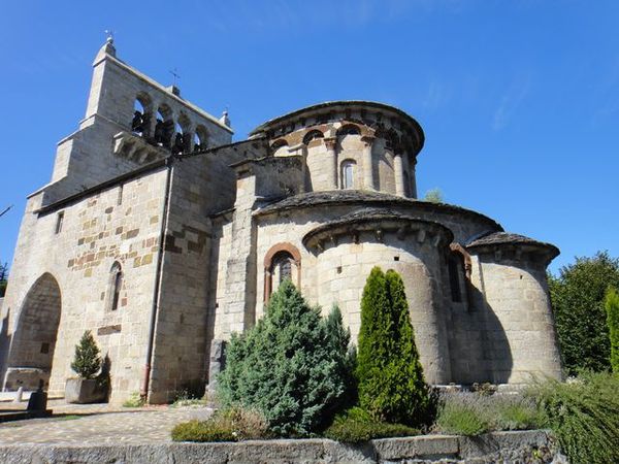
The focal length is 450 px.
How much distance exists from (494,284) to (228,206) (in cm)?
942

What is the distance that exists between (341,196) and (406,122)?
7060 mm

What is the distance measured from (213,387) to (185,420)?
1.99 metres

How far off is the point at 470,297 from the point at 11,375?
16.3m

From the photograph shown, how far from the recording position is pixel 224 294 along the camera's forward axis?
14383 millimetres

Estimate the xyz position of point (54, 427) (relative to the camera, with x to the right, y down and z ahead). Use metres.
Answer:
(-4.83, 3.70, 8.50)

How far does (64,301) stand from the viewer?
16.7m

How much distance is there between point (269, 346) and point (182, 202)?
27.1 feet

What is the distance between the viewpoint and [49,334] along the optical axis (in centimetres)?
1848

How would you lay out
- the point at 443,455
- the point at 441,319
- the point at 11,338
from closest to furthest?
the point at 443,455 → the point at 441,319 → the point at 11,338

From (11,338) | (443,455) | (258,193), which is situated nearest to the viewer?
(443,455)

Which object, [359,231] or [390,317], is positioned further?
[359,231]

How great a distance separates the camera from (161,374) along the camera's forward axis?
43.1 feet

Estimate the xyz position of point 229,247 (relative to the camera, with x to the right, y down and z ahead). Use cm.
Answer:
(-269, 54, 1512)

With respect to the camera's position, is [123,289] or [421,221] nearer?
[421,221]

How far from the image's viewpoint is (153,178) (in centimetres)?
1537

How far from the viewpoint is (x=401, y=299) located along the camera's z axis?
8.57 metres

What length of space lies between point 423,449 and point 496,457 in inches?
59.2

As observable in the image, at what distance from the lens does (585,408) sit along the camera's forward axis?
8.16m

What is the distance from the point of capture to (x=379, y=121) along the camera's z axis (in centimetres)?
1847

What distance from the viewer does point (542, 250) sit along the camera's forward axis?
43.3ft

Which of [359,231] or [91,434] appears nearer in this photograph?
[91,434]

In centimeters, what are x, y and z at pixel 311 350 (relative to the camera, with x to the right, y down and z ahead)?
(3, 215, 820)
